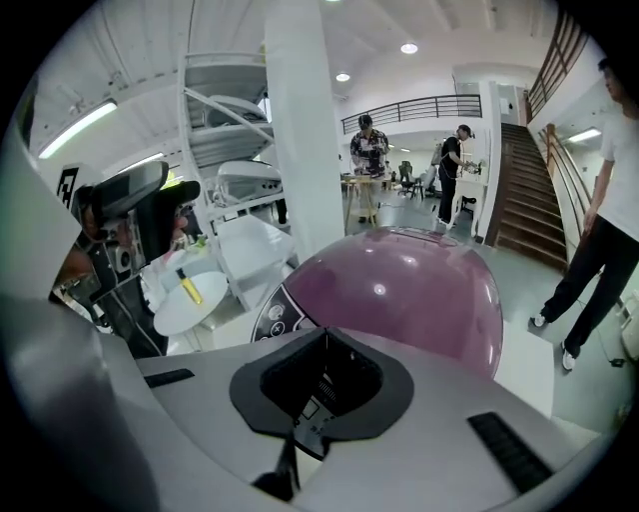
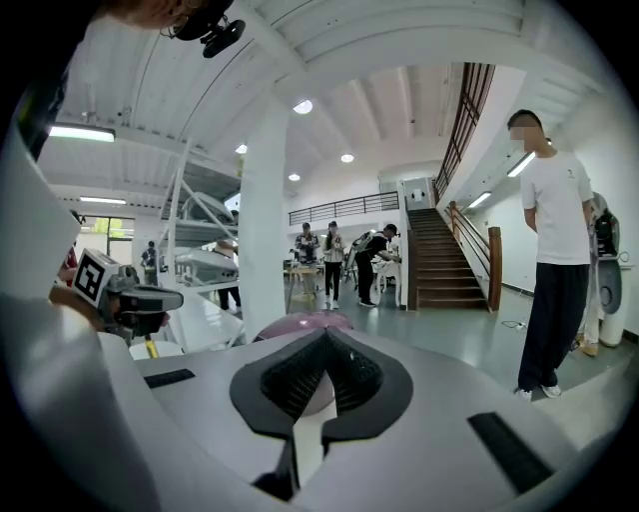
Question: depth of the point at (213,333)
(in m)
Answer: 0.948

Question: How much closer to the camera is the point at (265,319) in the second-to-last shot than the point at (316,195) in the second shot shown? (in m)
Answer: 7.154

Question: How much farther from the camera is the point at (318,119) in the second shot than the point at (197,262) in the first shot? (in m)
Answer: 3.378

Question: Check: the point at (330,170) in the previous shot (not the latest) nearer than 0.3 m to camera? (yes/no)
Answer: no

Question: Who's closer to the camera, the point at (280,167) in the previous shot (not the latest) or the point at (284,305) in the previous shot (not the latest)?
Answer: point at (284,305) in the previous shot (not the latest)

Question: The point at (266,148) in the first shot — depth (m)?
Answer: 1.073

